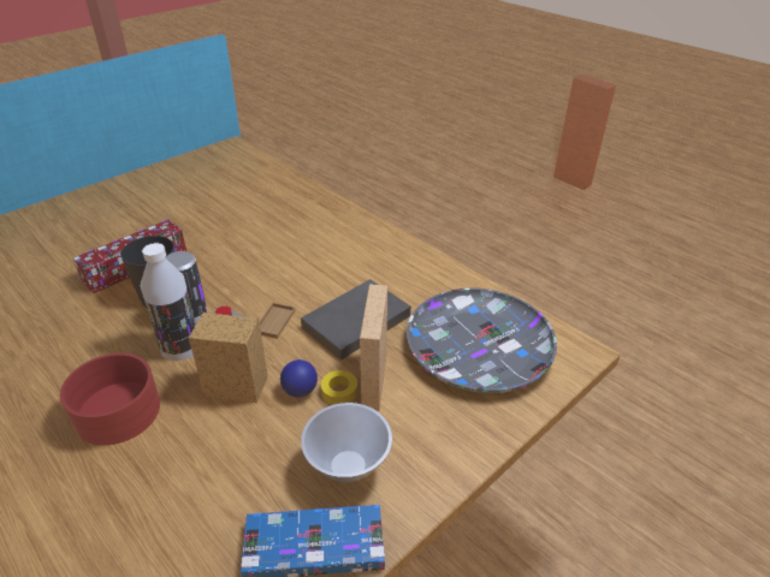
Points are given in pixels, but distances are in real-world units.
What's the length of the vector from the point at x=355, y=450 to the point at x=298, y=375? 0.138 meters.
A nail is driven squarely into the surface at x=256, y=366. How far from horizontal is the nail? 1°.
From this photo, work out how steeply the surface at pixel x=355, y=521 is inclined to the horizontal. 0°.
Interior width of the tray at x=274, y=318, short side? 0.040 meters.
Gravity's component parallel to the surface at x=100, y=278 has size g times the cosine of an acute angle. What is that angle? 0°.
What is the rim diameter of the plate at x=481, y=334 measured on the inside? 0.236 meters.
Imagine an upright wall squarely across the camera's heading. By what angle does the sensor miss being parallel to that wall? 39°.
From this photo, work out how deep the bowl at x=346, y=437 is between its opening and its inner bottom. 0.059 meters.
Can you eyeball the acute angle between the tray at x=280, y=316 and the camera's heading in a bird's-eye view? 16°.
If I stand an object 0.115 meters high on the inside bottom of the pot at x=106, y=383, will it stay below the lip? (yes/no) No.
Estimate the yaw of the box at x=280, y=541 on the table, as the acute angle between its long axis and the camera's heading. 85°.
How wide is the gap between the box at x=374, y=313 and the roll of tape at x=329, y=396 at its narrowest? 0.010 meters.
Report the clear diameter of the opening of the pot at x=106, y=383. 0.113 meters.
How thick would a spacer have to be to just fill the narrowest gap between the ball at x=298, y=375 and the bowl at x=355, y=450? 0.078 meters.
